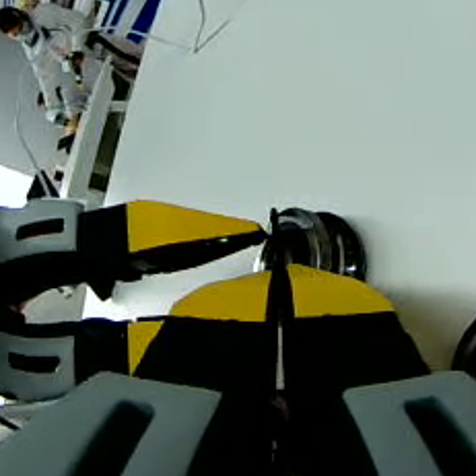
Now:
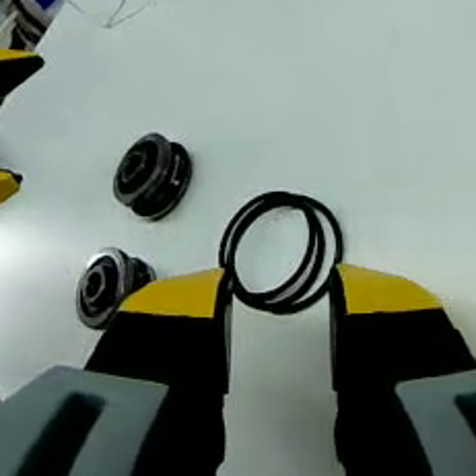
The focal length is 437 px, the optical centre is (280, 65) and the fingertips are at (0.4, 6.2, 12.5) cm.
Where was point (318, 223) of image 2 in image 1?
out of view
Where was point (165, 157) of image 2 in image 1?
[321, 242]
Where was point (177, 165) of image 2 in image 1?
[343, 250]
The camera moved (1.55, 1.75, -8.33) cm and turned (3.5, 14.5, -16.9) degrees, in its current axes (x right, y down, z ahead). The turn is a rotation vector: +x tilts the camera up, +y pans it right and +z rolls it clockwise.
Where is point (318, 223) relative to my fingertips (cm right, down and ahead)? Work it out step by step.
Match in image 1: out of view, so can't triangulate
Estimated depth ≈ 14.5 cm
Right of the camera ≈ 1.3 cm
Down from the camera ≈ 5.5 cm
From the fingertips = (right, down, depth) - fingertips = (1.3, 5.5, 14.5) - (0.4, 6.2, 12.5) = (0.9, -0.7, 2.0) cm
Between the fingers? no
